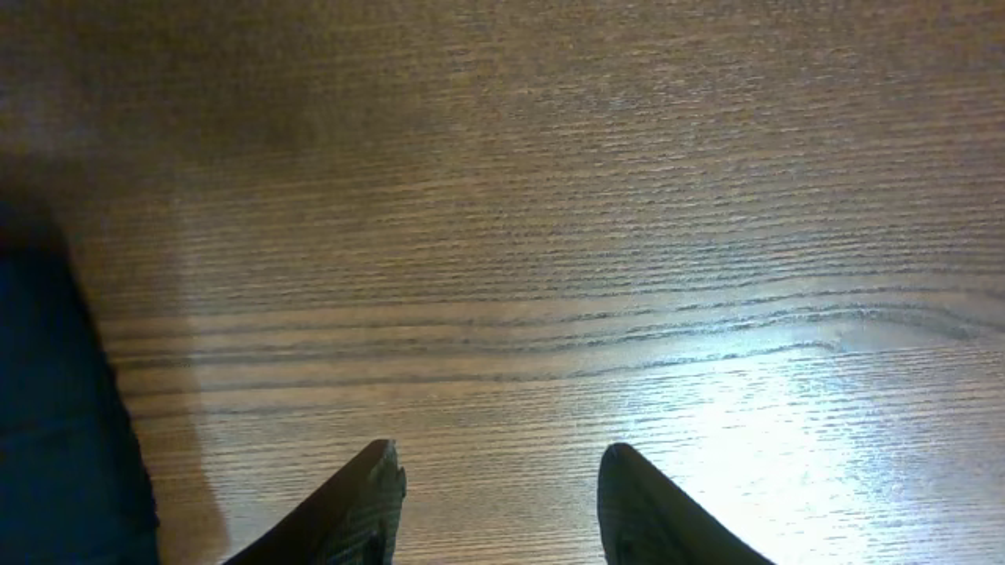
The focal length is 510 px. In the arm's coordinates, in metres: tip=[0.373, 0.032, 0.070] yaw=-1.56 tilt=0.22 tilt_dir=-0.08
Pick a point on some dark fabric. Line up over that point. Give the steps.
Dark fabric: pixel (79, 518)
Where the gripper would land: (494, 336)
Error right in the image ≈ -0.143 m
Error up in the image ≈ -0.062 m
Image right, in the arm's axes = (cos(yaw), sin(yaw)) = (cos(-1.56), sin(-1.56)) = (0.011, -1.000)
Image up, in the arm's axes = (-sin(yaw), cos(yaw)) = (1.000, 0.011)
Move = error right · image right + error up · image up = -0.143 · (0.011, -1.000) + (-0.062) · (1.000, 0.011) = (-0.064, 0.142) m
New position = tip + move = (0.373, 0.032) + (-0.064, 0.142) = (0.309, 0.174) m
Distance to move = √((-0.064)² + 0.142²) = 0.156 m
Lined up before the move (within 0.02 m)? 0.156 ≥ 0.02, so no
